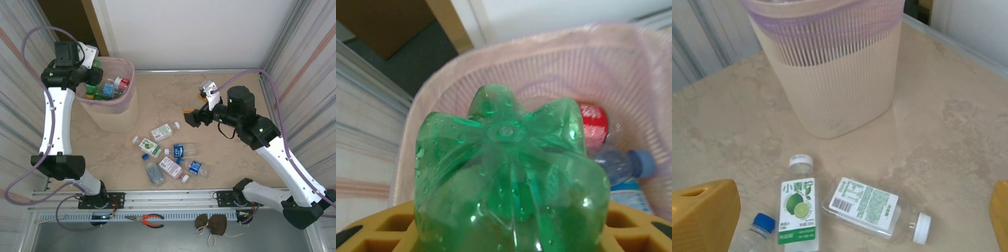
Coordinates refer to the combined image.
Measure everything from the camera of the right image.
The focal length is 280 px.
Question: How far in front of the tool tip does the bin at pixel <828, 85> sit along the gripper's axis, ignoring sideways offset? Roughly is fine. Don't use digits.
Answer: three hundred thirty millimetres

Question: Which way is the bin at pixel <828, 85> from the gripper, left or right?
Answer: left

